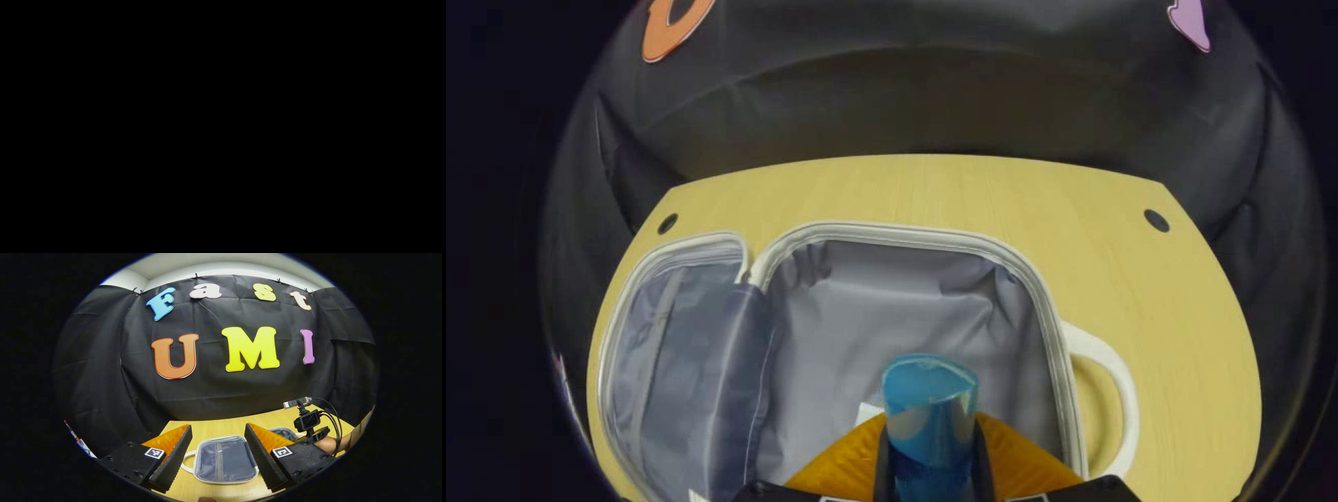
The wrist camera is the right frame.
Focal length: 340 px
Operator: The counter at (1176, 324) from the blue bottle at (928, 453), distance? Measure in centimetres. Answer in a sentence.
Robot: Going straight from the counter at (1176, 324) to the blue bottle at (928, 453) covers 34.8cm.
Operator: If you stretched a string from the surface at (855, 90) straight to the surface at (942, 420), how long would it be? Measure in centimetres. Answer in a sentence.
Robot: The estimated distance from the surface at (942, 420) to the surface at (855, 90) is 55.0cm.
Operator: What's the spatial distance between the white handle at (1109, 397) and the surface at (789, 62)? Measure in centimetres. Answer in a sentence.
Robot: Measured in 3D, the distance from the white handle at (1109, 397) to the surface at (789, 62) is 61.6cm.
